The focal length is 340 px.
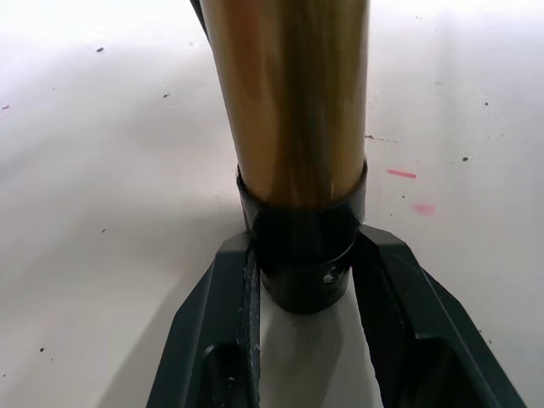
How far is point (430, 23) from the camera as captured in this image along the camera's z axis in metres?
0.215

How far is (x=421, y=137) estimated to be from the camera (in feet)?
0.469

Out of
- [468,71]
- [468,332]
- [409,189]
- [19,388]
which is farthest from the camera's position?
[468,71]

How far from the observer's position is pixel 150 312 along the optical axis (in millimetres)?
97

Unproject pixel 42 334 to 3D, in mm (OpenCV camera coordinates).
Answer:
(-68, 38, 95)

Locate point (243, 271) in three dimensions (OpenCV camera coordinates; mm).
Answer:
(-6, 14, 70)

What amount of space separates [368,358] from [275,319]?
1.05 inches

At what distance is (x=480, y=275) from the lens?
0.098m

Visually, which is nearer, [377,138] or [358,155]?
[358,155]

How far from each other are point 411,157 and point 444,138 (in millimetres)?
21

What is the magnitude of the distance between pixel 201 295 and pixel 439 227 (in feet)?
0.274

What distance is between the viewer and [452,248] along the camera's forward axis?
105 millimetres

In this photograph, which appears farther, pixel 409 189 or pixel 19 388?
pixel 409 189

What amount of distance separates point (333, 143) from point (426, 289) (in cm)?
3.5

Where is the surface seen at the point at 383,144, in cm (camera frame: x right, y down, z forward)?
(4.7, -2.6, 14.2)

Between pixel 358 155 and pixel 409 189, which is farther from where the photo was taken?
pixel 409 189

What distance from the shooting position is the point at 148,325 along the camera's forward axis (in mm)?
94

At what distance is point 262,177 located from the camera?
0.067m

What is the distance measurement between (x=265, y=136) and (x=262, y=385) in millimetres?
64

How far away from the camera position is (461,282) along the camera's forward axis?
0.315ft

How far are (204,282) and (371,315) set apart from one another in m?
0.039

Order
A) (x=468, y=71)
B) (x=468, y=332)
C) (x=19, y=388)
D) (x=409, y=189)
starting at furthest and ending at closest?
(x=468, y=71) > (x=409, y=189) > (x=19, y=388) > (x=468, y=332)

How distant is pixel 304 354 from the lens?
3.51 inches
